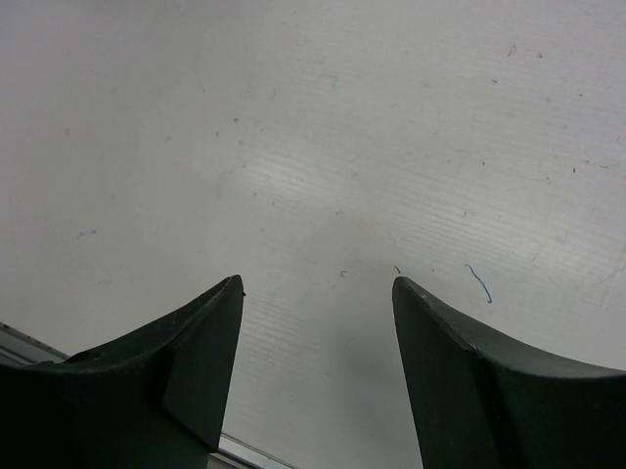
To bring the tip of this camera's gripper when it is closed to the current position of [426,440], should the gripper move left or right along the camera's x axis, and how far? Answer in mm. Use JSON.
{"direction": "right", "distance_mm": 31}

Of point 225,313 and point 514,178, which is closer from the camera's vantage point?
point 225,313

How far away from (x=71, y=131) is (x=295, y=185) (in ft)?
0.588

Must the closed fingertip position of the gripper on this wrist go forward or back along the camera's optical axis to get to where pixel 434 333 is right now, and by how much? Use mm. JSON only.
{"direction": "back", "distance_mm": 50}

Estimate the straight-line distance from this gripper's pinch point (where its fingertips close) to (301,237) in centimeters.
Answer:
8.6

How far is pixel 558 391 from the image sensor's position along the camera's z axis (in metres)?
0.048

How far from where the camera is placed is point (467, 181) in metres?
0.215

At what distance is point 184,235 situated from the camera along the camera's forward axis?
25.0 centimetres

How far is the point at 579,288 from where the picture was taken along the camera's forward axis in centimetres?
19.7

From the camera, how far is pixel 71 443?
54 millimetres

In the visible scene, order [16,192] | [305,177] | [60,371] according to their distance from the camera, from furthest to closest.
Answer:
[16,192] → [305,177] → [60,371]

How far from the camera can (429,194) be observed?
218 millimetres

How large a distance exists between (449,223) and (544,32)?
120mm

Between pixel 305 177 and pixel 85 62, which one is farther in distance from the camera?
pixel 85 62

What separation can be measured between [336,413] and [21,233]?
0.261 meters

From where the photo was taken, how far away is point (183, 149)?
257 millimetres

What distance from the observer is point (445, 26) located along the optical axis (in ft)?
0.743

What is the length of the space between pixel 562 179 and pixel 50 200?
0.335 m

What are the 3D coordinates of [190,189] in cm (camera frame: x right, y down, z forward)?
(-8.6, -3.4, 25.3)

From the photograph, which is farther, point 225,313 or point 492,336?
point 225,313

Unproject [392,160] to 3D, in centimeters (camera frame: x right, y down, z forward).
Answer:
(4.2, -4.7, 22.5)

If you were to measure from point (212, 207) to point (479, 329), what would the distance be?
19.3cm

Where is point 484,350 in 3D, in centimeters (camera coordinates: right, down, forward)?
(3.4, 2.3, 8.0)

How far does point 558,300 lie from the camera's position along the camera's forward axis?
0.198 metres

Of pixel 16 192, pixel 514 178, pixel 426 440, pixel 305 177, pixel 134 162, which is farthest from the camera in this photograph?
pixel 16 192

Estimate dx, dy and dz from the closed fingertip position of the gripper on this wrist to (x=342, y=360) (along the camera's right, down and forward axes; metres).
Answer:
(0.014, 0.050, 0.070)

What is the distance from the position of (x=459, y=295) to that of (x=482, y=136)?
0.090m
